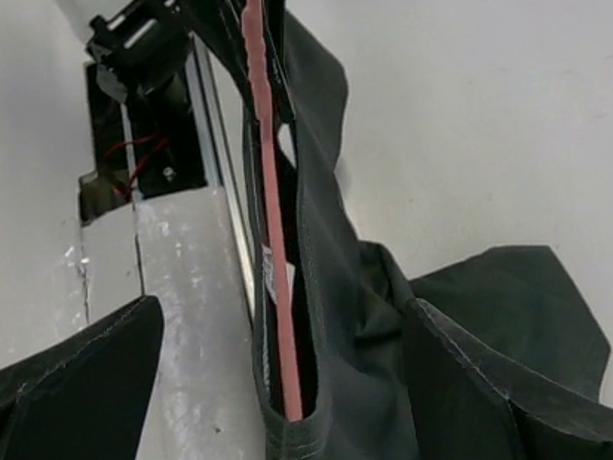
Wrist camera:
Is point (112, 425) more distant from the camera than 8in?
no
Find the depth of point (416, 20).
26.2in
Please give distance of point (112, 425) from point (569, 306).
18.6in
